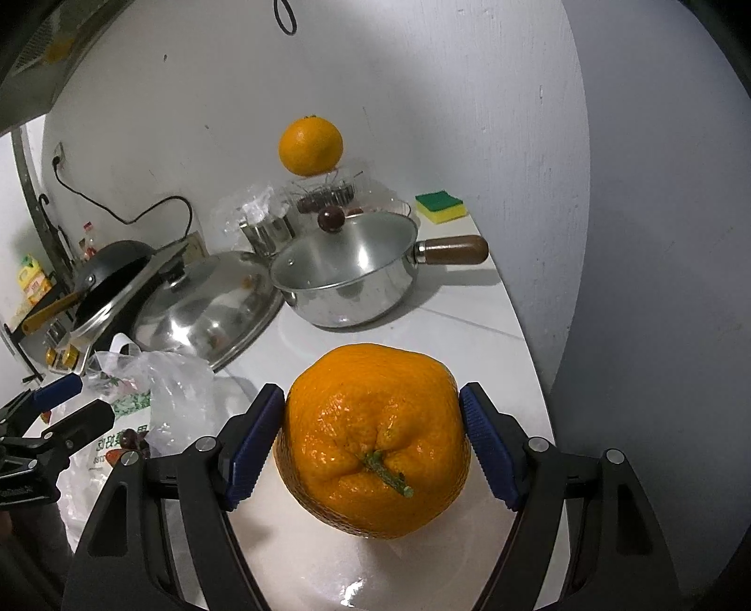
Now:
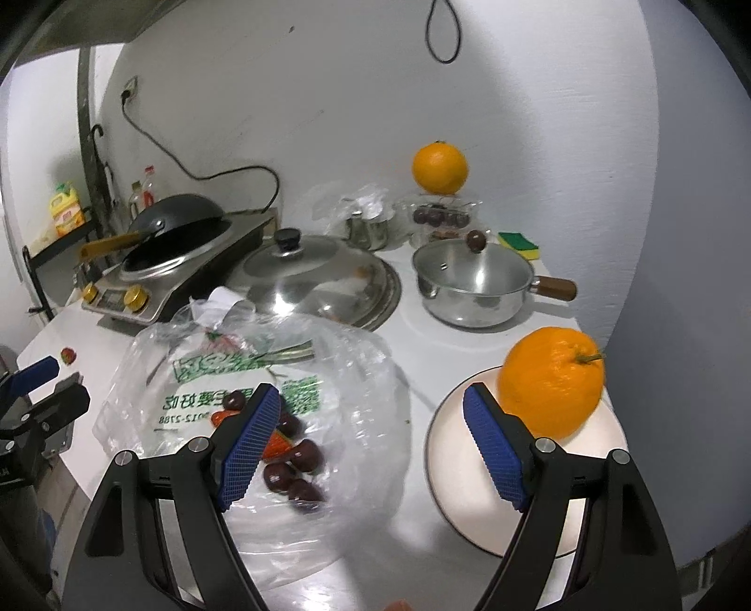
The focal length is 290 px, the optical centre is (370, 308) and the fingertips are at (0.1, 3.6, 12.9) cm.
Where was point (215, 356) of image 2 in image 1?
[125, 399]
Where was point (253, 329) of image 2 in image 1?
[140, 369]
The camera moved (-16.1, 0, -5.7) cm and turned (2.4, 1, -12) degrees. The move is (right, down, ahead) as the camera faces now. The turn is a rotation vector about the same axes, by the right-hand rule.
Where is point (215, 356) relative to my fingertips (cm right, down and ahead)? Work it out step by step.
Same point in image 1: (125, 399)
Lens distortion: too large to triangulate
Depth ~ 31.3 cm
Right of the camera ~ -18.9 cm
Down from the camera ~ 5.9 cm
From the fingertips = (right, down, depth) - fingertips = (-18.9, 5.9, 31.3) - (0.1, 3.6, 12.9) = (-19.0, 2.3, 18.4) cm
Between the fingers? no
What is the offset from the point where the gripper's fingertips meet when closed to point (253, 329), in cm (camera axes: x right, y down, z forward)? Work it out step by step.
Same point in image 1: (140, 369)
Lens distortion: too large to triangulate
Depth ~ 29.6 cm
Right of the camera ~ -12.8 cm
Down from the camera ~ 2.3 cm
From the fingertips = (right, down, depth) - fingertips = (-12.8, 2.3, 29.6) - (0.1, 3.6, 12.9) = (-12.9, -1.3, 16.7) cm
Between the fingers? no
